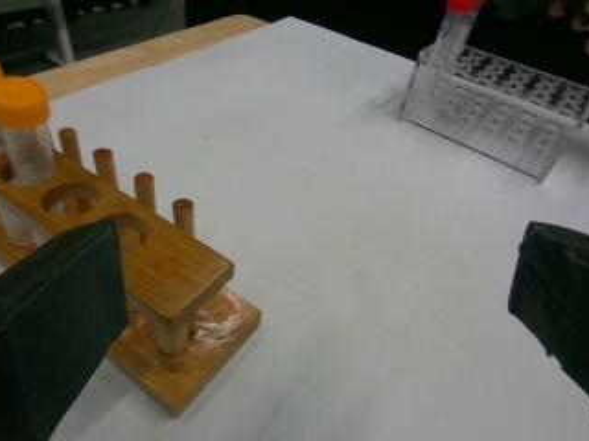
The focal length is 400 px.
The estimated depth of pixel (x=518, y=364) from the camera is 23.9 cm.
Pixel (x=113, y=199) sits 16.9 cm from the camera.
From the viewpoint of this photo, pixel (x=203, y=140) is 35.8 cm away.
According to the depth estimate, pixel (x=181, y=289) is 14.2 cm from the camera.
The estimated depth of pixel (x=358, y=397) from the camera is 21.0 cm.
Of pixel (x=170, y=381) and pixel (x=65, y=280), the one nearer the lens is pixel (x=65, y=280).
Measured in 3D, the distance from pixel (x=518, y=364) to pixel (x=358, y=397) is 10.3 cm.
